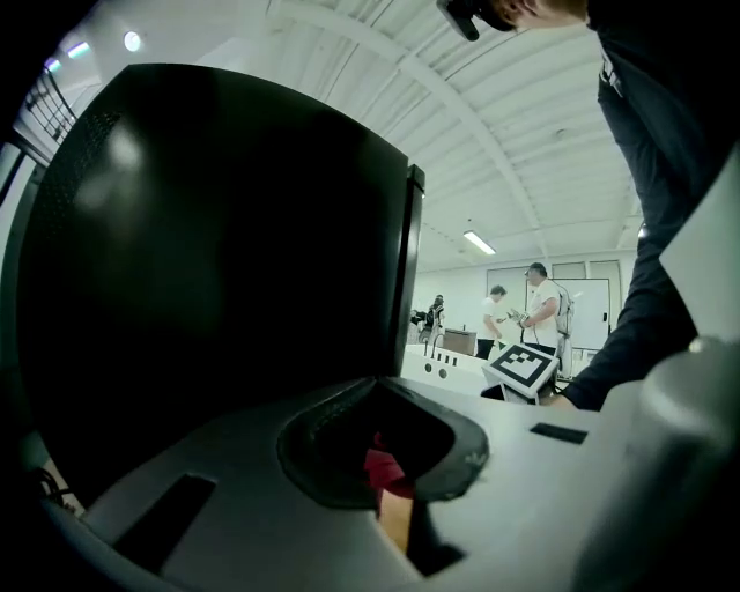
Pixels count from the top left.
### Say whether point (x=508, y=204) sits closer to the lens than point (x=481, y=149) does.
No.

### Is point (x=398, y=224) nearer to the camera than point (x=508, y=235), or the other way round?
Point (x=398, y=224).

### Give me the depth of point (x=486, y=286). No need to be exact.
4.7 metres.

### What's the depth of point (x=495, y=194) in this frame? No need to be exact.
2.2 metres.

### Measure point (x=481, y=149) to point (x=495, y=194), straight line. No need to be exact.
0.9 metres.

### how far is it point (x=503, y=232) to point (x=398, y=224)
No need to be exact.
4.2 metres.

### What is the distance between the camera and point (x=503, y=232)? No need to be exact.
3.1 metres.

